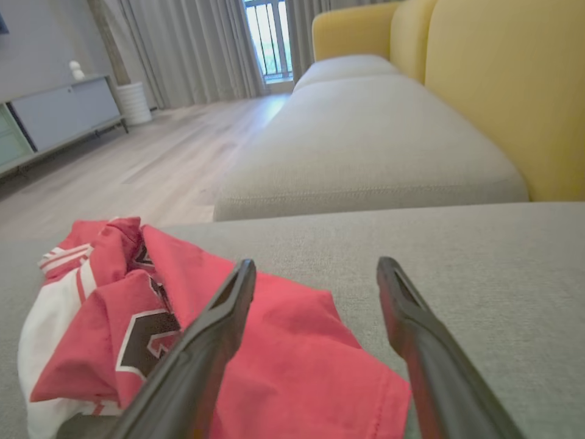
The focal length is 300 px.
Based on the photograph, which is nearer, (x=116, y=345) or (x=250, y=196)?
(x=116, y=345)

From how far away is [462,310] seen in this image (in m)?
0.202

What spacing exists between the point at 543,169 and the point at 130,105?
10.972 ft

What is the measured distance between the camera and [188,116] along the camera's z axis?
313.7 centimetres

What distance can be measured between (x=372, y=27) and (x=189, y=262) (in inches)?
101.57

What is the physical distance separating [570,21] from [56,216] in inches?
74.60

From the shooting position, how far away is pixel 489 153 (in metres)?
0.520

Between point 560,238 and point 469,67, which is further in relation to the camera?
point 469,67

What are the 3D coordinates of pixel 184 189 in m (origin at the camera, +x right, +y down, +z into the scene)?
(-0.524, -0.141, 1.511)

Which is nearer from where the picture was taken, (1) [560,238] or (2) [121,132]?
(1) [560,238]

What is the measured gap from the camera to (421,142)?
0.565 m

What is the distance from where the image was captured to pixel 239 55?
3388mm

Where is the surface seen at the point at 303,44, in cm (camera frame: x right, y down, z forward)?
(12.1, -180.5, 322.6)

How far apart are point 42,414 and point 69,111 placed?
272.1cm

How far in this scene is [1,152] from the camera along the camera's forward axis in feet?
6.009

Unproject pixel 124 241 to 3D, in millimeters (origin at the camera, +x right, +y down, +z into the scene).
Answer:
(-140, 19, 256)

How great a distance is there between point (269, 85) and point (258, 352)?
12.211 feet

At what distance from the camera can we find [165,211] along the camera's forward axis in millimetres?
1334

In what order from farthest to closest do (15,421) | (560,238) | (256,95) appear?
(256,95)
(560,238)
(15,421)

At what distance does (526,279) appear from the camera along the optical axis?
219 millimetres

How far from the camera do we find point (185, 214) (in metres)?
1.282

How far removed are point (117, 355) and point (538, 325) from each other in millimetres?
257

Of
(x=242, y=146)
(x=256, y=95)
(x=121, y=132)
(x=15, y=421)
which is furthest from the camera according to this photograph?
(x=256, y=95)
